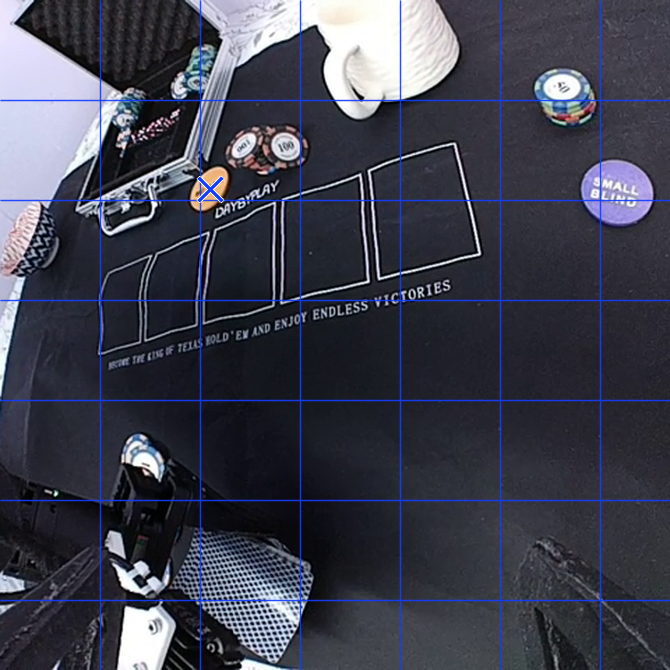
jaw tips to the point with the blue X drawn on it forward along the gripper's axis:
39.5 cm
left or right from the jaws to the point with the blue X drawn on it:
left
